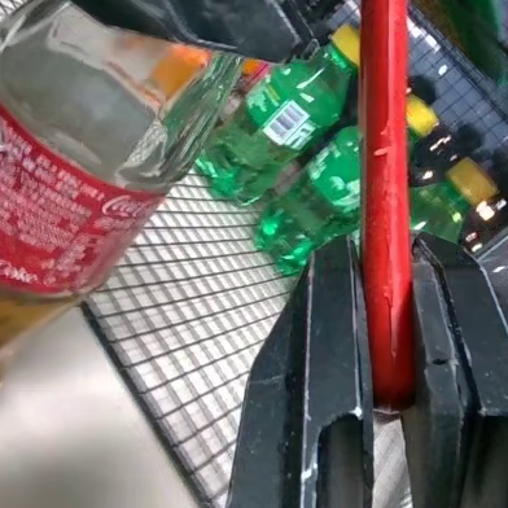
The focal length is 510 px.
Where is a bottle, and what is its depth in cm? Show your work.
Pixel: (289, 109)
Opposite edges: (258, 85), (313, 139)
Apparent span = sqrt((313 - 258)^2 + (139 - 85)^2) = 77 px
Actual span: about 5.6 cm
Distance from the camera = focal length * actual span / apparent span = 510 * 5.6 / 77 = 37.1 cm
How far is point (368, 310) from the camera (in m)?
0.08
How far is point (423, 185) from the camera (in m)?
0.35
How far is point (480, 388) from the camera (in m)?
0.06
